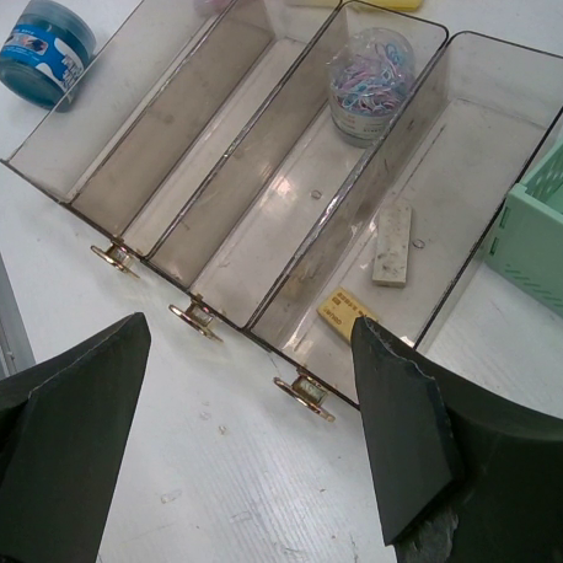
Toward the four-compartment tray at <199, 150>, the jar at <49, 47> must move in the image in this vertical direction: down.
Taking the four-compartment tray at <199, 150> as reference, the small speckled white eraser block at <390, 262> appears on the right side in the photo.
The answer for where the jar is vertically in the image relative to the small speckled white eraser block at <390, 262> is up.
